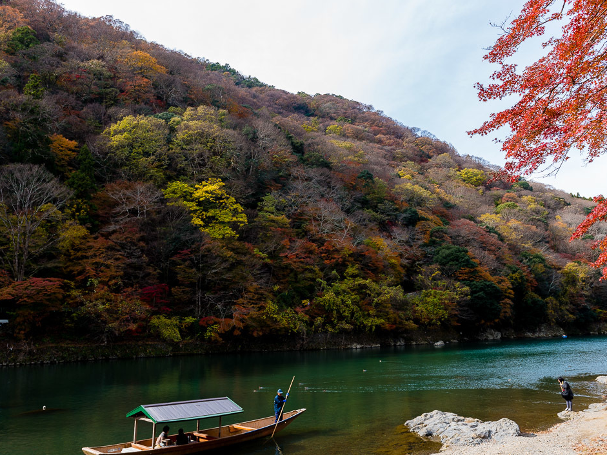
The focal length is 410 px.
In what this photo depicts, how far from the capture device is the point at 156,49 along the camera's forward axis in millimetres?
65790

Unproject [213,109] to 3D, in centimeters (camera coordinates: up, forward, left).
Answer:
(1402, 4882, 1079)

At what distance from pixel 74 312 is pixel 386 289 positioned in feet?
91.8

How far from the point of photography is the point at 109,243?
29.6 m

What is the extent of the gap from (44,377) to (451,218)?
5757 centimetres

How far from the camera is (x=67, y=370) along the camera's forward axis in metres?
23.6

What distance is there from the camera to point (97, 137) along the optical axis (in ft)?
131

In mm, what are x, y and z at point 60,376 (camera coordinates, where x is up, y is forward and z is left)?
(-8113, 21940, 13246)

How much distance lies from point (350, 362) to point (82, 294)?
1943cm

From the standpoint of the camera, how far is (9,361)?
24.7 metres

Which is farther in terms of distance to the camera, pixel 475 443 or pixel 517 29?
pixel 475 443

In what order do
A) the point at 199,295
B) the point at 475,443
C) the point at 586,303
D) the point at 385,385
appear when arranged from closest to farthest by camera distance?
1. the point at 475,443
2. the point at 385,385
3. the point at 199,295
4. the point at 586,303

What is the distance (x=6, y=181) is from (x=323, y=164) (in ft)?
123

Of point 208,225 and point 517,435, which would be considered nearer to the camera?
point 517,435

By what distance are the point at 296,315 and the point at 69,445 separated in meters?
25.0

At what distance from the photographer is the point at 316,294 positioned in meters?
38.6

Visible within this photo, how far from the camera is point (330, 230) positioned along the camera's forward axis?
145 ft

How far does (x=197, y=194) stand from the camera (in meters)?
36.4

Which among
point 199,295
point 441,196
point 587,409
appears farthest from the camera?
point 441,196

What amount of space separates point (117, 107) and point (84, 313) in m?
28.0

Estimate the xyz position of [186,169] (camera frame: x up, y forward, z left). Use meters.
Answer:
(5.82, 41.19, 11.81)

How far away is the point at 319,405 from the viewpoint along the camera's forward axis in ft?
56.2

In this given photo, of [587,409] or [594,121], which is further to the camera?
[587,409]
